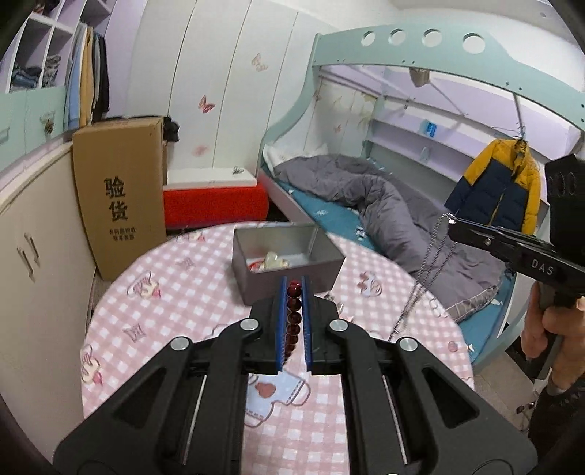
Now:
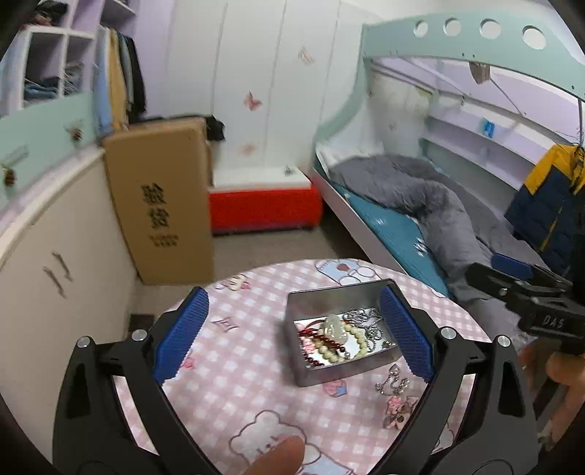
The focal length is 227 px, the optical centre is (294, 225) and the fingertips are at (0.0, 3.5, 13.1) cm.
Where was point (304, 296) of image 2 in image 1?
[247, 235]
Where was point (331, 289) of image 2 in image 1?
[269, 228]
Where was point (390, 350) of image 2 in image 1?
[322, 271]
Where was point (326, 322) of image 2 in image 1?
[267, 260]
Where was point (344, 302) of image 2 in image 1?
[281, 246]
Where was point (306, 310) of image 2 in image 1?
[250, 254]
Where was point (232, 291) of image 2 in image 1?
[190, 242]
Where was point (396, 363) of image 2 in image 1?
[330, 292]
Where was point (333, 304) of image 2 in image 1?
[272, 247]
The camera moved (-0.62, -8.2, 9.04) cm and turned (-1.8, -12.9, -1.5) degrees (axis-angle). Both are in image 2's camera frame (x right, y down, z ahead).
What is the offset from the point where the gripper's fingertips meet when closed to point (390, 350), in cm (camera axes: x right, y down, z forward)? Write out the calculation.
Match in image 1: (322, 271)
Lens distortion: too large to triangulate
Depth ≈ 19.1 cm
Right of the camera ≈ 9.8 cm
Down from the camera ≈ 12.9 cm
Offset = (right, down, depth) − fingertips = (9.8, 12.9, 19.1) − (0.0, 3.5, 13.1) = (9.8, 9.4, 6.0) cm
Would closing now pinch that exact spot? no
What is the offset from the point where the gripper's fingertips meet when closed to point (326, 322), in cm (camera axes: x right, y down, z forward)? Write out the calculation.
Match in image 1: (267, 260)
Lens distortion: too large to triangulate
Depth ≈ 26.3 cm
Right of the camera ≈ 4.0 cm
Down from the camera ≈ 12.2 cm
Offset = (right, down, depth) − fingertips = (4.0, 12.2, 26.3) − (0.0, 3.5, 13.1) = (4.0, 8.7, 13.2) cm
Would closing now pinch that exact spot? no
